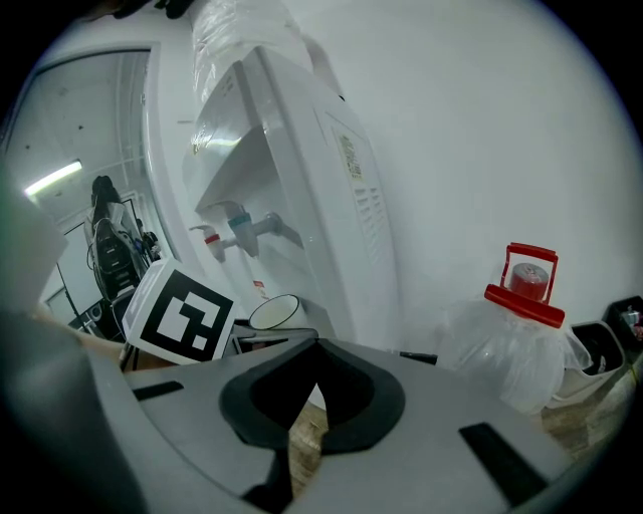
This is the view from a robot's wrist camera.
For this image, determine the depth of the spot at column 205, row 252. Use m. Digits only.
0.615
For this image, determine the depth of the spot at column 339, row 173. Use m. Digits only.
0.145
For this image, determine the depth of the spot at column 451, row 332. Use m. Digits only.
0.288
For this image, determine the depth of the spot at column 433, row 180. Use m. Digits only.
0.243
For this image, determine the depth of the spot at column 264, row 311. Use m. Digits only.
0.212
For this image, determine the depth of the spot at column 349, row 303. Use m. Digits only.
0.147
